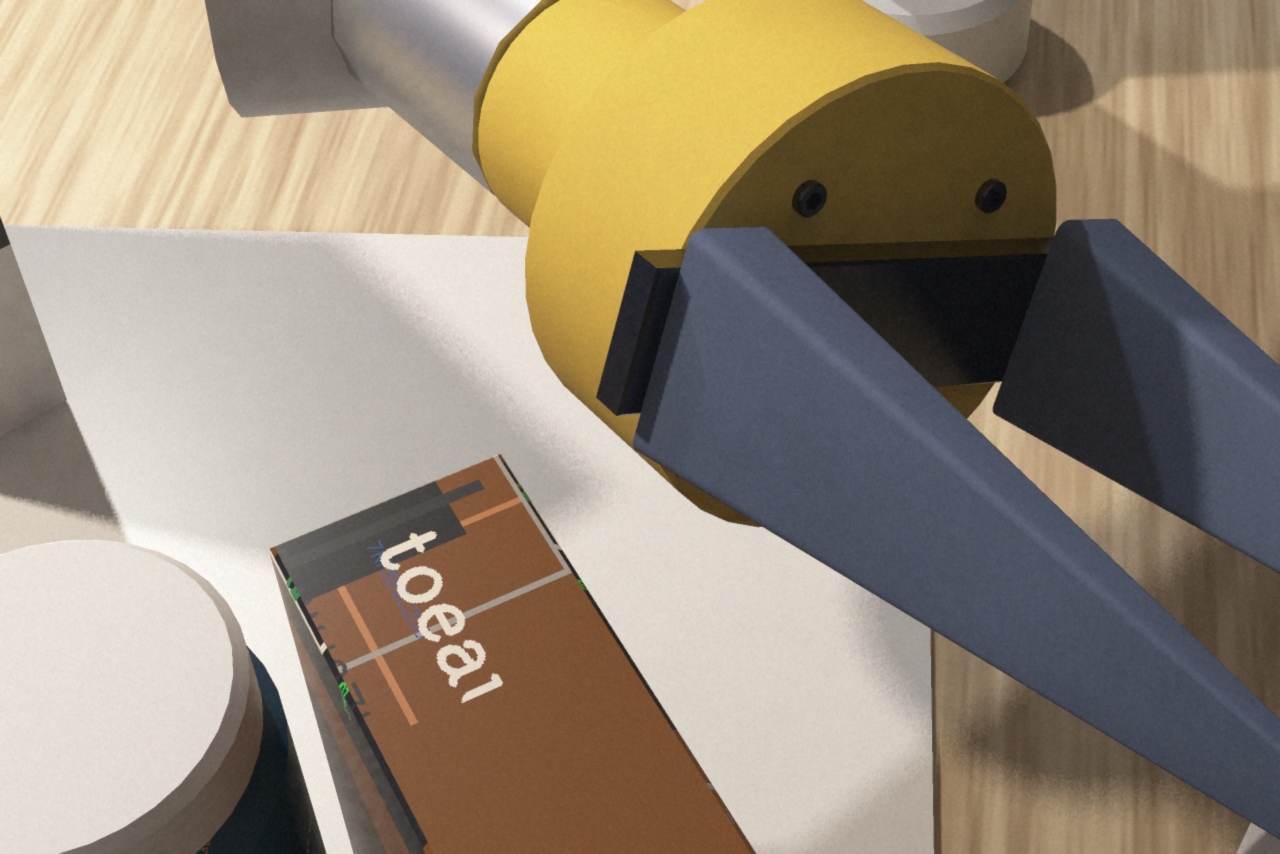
A string stretched from point 707,356 to point 479,239 would measure 13 inches.
Going straight from point 653,422 to point 276,758 covers 3 inches.
The distance from the camera to point 936,90 comes out to 11 inches.
The 3D distance between point 619,694 and point 936,90 comes to 4 inches.
From the viewpoint of this photo, point 276,758 is 12 inches away.
